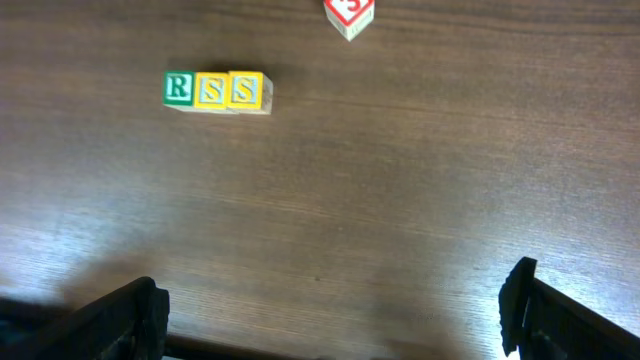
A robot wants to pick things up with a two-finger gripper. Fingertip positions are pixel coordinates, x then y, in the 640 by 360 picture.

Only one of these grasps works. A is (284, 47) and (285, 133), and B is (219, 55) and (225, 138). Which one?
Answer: B

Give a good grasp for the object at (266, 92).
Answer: [[222, 125], [224, 68]]

